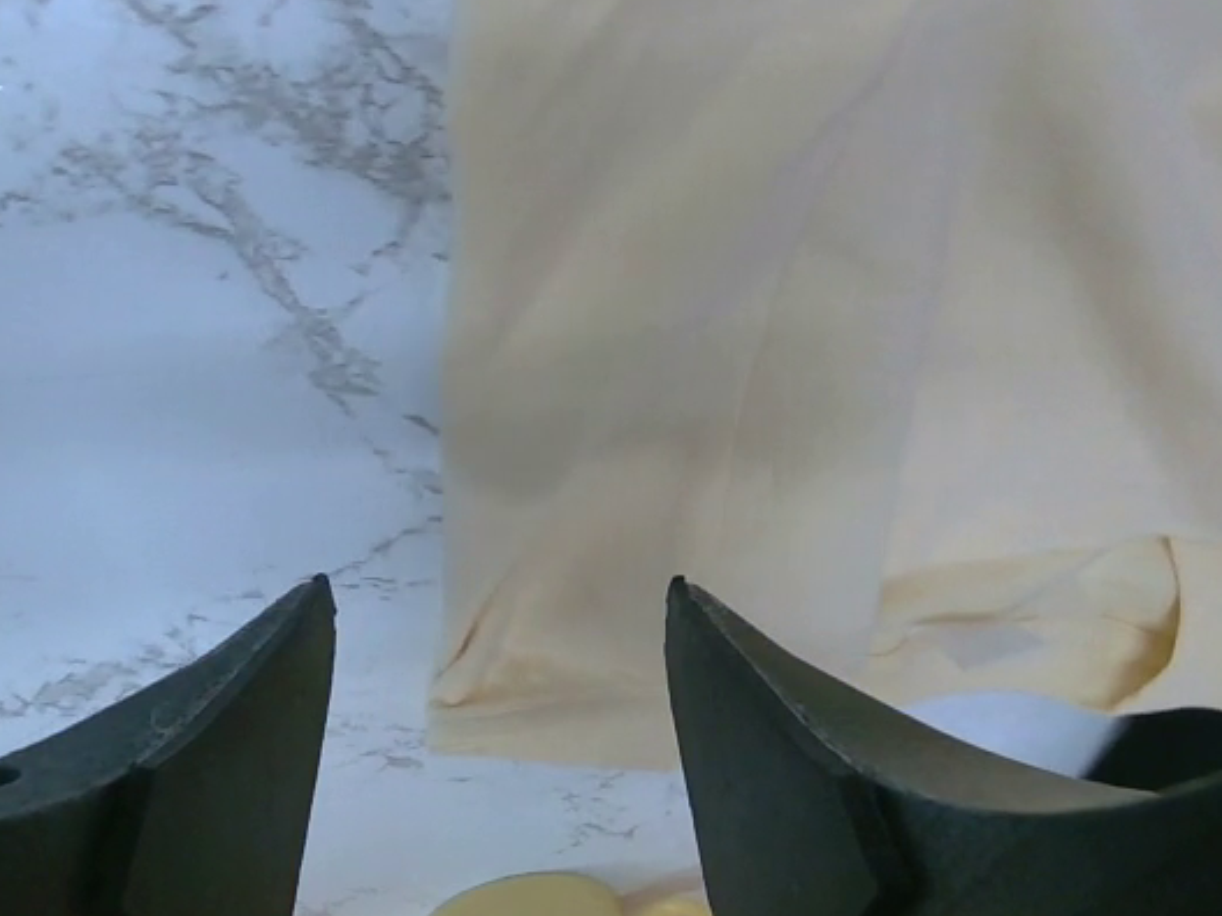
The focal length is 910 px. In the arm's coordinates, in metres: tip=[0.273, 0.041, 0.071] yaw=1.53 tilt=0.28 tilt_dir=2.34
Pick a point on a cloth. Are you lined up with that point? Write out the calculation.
Cloth: at (854, 272)
Spot straight below the gripper: (442, 402)
Offset right in the image: about 0.090 m
Offset up in the image: about 0.024 m
Image right, in the arm's axes = (cos(yaw), sin(yaw)) = (cos(1.53), sin(1.53)) = (0.041, 0.999)
Image up, in the arm's axes = (-sin(yaw), cos(yaw)) = (-0.999, 0.041)
Move = offset right * image right + offset up * image up = 0.090 * (0.041, 0.999) + 0.024 * (-0.999, 0.041) = (-0.020, 0.091) m
Target = tip + move = (0.273, 0.041) + (-0.020, 0.091) = (0.253, 0.132) m
Length of the move = sqrt((-0.020)^2 + 0.091^2) = 0.093 m
Lined up (within 0.02 m)? 0.093 >= 0.02, so no
